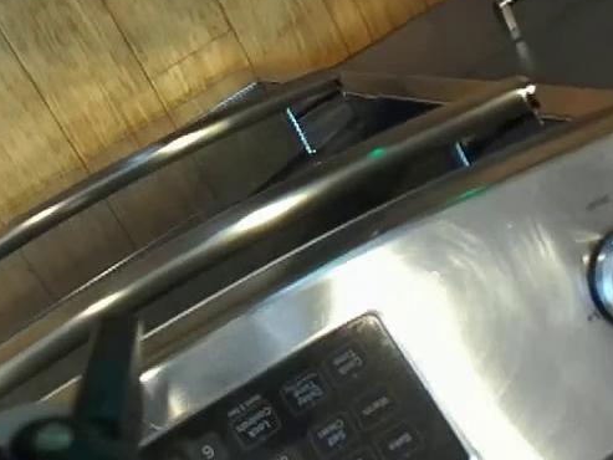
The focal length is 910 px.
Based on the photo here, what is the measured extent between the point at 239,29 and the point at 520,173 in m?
0.884

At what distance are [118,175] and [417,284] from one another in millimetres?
441

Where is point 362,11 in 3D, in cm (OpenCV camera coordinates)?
(7.7, -31.0, 132.2)

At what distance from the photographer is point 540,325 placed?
43.3 centimetres

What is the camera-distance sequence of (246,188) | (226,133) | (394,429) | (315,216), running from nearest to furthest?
(394,429), (315,216), (226,133), (246,188)

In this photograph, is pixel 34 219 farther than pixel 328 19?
No

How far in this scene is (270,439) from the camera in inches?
15.80

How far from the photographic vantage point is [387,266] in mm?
418

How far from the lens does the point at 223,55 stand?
1262 mm

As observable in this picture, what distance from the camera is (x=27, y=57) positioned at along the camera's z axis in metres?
1.168

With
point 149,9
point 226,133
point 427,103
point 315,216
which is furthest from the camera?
point 149,9

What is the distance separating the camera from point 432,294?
1.385 feet

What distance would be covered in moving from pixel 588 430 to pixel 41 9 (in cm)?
94.7

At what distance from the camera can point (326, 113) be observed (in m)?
0.855

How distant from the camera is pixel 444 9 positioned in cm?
127.6

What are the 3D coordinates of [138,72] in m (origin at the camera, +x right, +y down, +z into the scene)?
(-0.228, -0.213, 1.226)

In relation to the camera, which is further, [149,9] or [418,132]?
[149,9]

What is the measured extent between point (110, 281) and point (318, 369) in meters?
0.163

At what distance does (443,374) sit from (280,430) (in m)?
0.079

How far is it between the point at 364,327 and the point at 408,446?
0.186 ft

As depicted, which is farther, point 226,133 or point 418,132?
point 226,133

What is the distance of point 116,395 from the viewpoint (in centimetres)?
12.6

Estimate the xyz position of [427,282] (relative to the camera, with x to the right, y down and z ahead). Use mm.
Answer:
(54, 24, 422)
